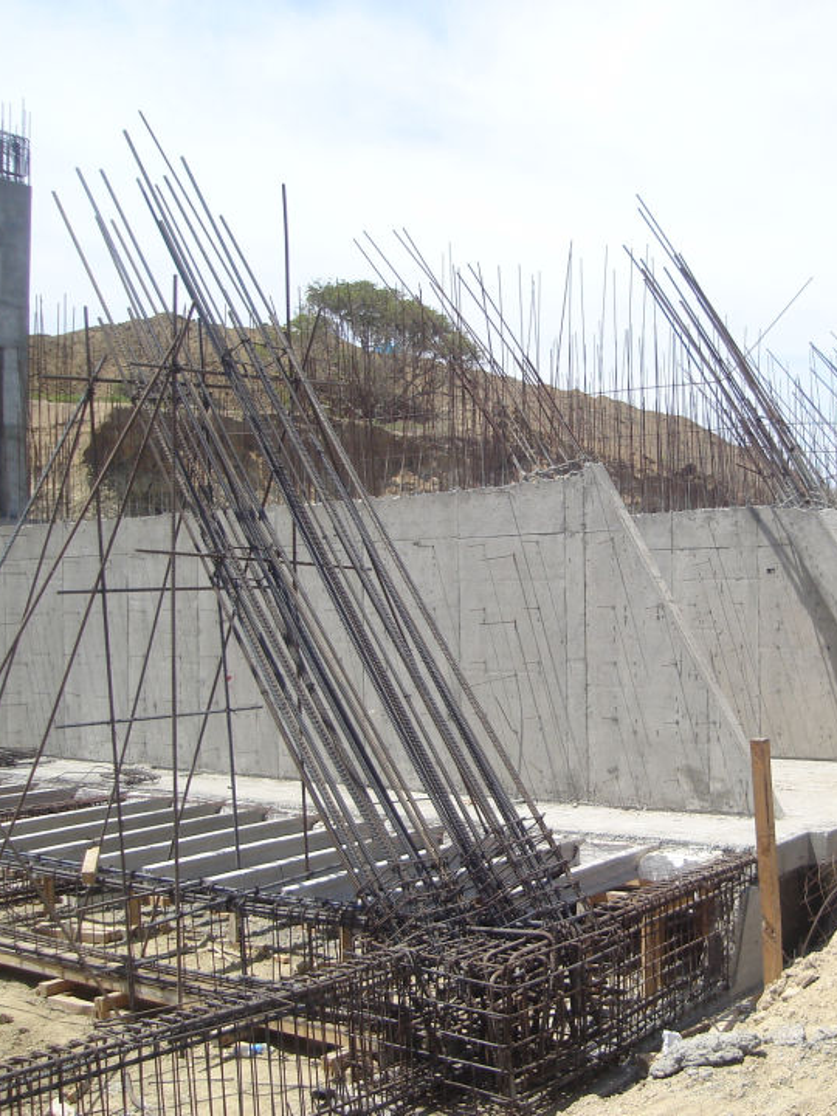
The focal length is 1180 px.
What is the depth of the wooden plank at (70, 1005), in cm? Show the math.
Opposite edges: (47, 997), (94, 1011)
Physical size ≈ 27.6 cm
Size in pixels = sqrt((94 - 47)^2 + (1011 - 997)^2) = 49 px
Depth = focal length * physical size / size in pixels = 1180 * 27.6 / 49 = 664.7 cm
